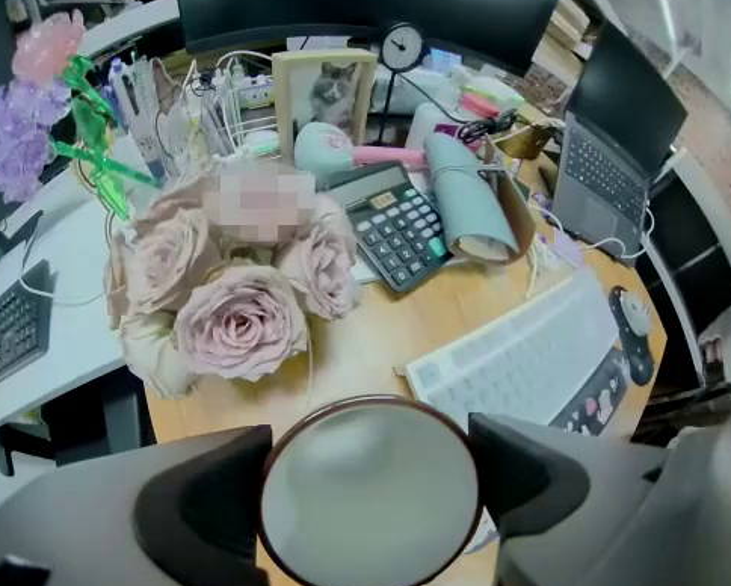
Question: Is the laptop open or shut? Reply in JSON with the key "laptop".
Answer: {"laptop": "open"}

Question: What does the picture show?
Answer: A cluttered wooden desk with pale pink roses, a calculator, a keyboard, a mouse, a laptop and a framed cat picture, seen above a gripper.

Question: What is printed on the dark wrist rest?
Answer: small pink and white shapes

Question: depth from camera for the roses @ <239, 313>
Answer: about 4 inches

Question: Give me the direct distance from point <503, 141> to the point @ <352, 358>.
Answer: about 24 inches

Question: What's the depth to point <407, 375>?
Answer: about 7 inches

